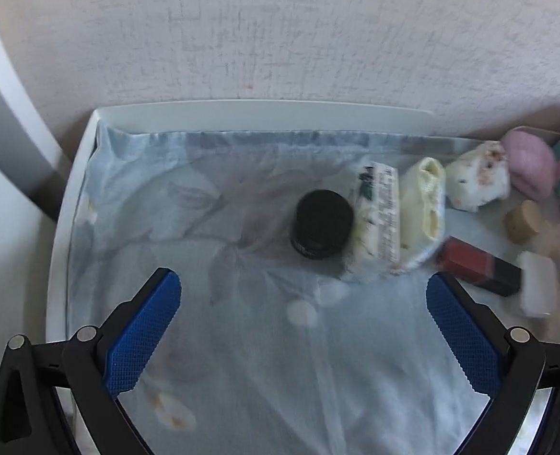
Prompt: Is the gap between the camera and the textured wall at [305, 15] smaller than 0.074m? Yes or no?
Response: no

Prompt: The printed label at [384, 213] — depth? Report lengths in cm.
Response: 17.0cm

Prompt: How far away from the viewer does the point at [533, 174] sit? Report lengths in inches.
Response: 8.8in

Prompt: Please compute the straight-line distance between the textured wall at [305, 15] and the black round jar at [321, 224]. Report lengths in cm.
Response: 13.2cm

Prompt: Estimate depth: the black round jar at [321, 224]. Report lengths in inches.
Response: 7.3in

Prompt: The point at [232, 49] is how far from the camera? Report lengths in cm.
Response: 16.3cm

